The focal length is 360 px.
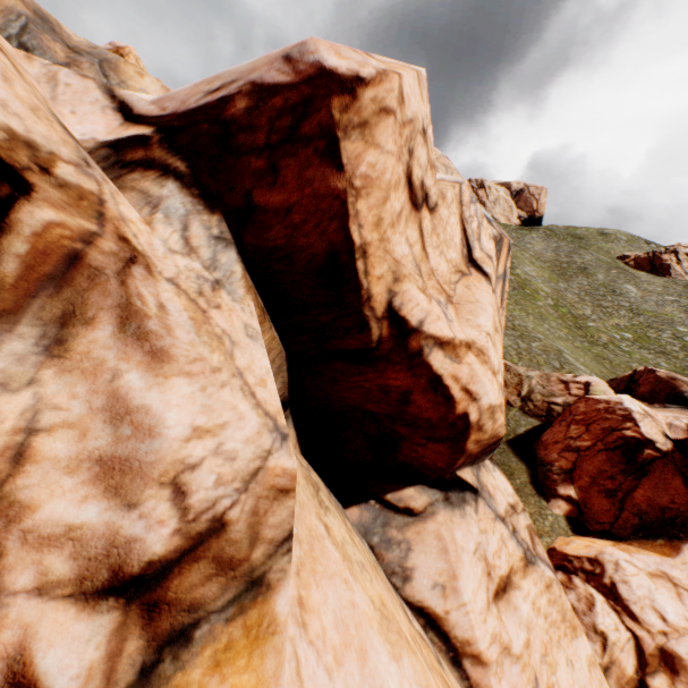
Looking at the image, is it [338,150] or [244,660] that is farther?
[338,150]

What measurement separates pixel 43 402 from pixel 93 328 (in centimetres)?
80

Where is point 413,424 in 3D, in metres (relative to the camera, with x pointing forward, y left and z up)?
(7.52, -1.43, -1.66)

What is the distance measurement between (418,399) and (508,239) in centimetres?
970

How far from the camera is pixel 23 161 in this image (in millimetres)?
3371

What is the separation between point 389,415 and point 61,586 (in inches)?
221

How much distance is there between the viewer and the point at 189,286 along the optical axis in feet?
15.7

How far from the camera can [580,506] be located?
15448 millimetres

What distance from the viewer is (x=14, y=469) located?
3082 millimetres

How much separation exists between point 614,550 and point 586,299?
44878 mm

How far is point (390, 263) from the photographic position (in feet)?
21.8

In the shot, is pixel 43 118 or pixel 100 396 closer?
pixel 100 396

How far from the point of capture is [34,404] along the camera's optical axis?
324 cm

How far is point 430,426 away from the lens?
7.44 m

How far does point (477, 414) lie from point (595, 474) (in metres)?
12.3

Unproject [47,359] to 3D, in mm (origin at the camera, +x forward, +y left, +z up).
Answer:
(3353, 2779, -145)

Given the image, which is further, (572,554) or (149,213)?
(572,554)

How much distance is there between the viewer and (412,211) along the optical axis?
738 cm

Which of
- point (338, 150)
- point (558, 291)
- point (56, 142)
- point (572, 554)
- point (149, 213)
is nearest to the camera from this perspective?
point (56, 142)

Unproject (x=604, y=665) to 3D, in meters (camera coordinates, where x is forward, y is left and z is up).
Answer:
(9.57, -6.81, -8.40)

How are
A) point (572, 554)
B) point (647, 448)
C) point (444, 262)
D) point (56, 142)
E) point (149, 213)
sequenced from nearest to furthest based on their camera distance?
point (56, 142) → point (149, 213) → point (444, 262) → point (572, 554) → point (647, 448)

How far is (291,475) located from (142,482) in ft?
5.40

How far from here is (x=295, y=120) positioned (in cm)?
524
